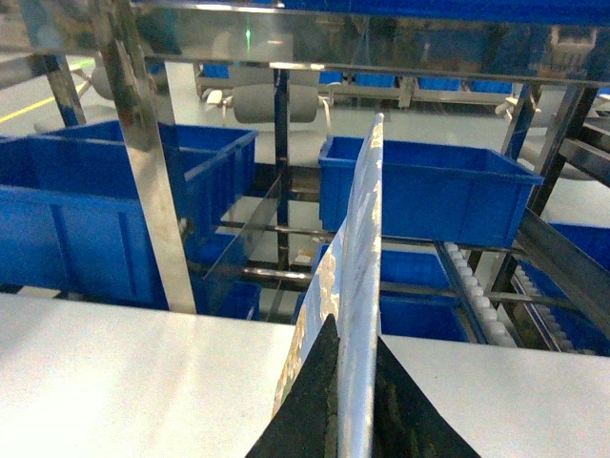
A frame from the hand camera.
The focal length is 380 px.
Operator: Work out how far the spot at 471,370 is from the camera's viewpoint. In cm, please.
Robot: 43.4 centimeters
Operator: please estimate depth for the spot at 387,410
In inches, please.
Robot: 2.7 inches
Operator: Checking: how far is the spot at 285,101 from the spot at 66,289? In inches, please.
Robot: 27.3 inches
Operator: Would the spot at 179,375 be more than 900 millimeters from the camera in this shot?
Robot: no
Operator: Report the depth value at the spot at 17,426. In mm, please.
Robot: 372 millimeters
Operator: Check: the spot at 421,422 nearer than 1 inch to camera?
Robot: no
